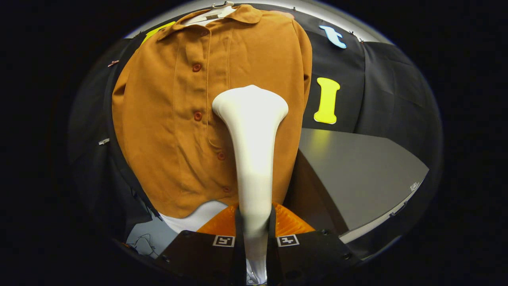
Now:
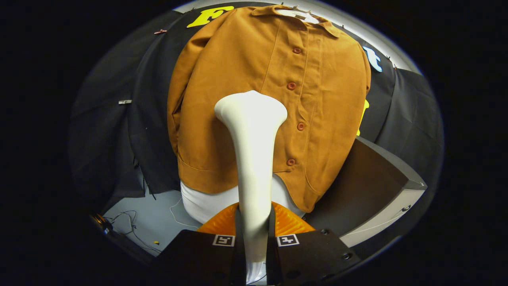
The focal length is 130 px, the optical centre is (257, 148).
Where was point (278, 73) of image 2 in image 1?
[182, 106]
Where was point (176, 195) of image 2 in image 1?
hidden
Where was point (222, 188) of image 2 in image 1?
[185, 214]
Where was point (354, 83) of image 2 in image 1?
[282, 78]
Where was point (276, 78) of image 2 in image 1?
[181, 112]
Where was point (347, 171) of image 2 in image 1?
[294, 188]
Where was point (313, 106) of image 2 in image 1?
hidden
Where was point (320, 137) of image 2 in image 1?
hidden
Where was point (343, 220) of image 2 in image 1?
hidden
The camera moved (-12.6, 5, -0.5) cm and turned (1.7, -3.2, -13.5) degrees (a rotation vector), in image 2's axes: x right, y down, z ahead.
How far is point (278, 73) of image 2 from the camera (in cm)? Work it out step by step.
Same point in image 1: (182, 106)
Lens distortion: too large to triangulate
Depth ≈ 18.8 cm
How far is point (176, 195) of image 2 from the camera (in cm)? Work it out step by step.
Same point in image 1: hidden, so can't triangulate
Depth ≈ 112.5 cm
